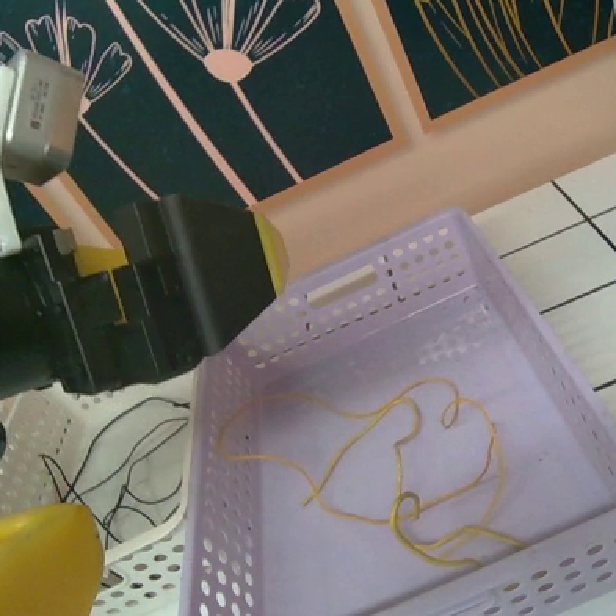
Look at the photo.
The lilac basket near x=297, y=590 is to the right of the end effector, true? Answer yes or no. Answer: No.
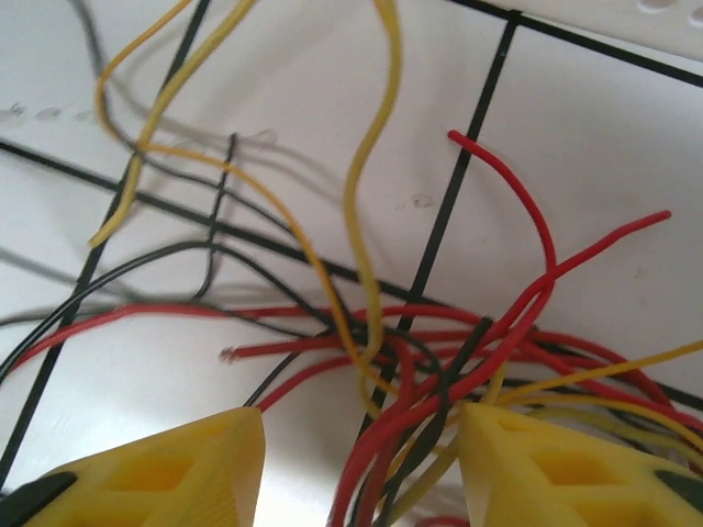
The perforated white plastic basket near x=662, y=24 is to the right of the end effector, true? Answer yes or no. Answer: Yes.
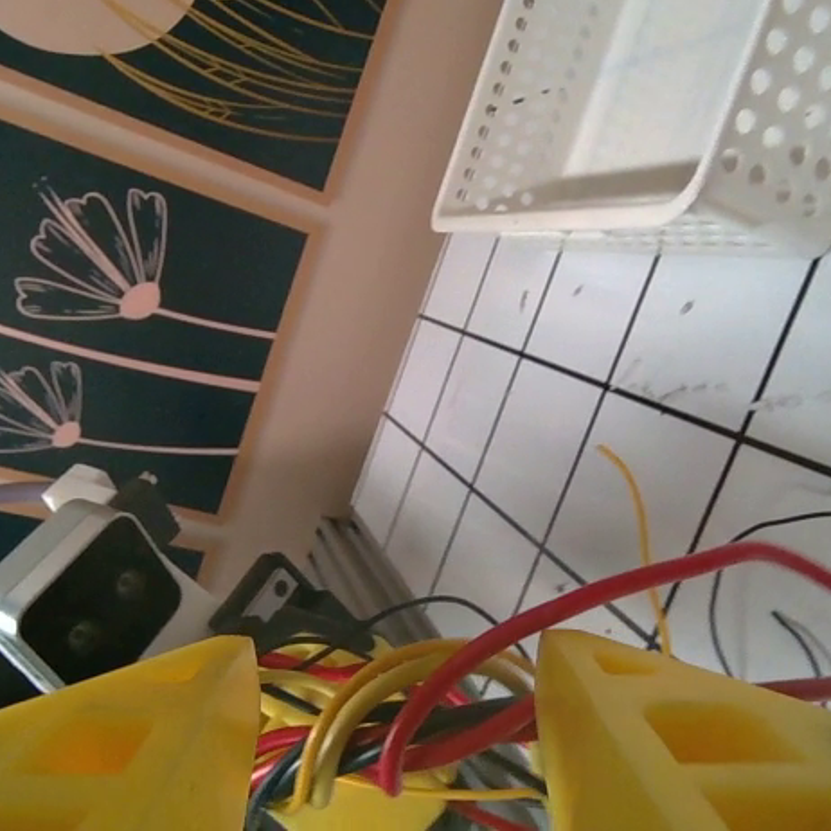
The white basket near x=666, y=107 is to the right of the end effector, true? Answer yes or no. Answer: Yes.
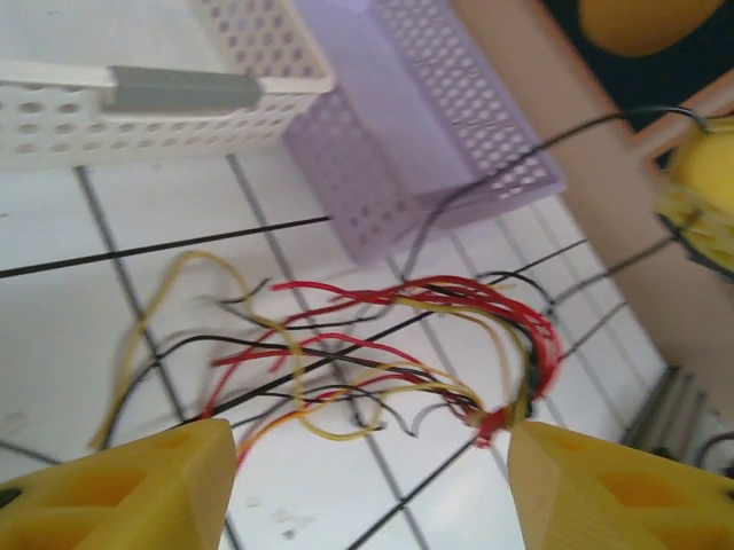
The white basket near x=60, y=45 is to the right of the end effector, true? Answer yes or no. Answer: No.
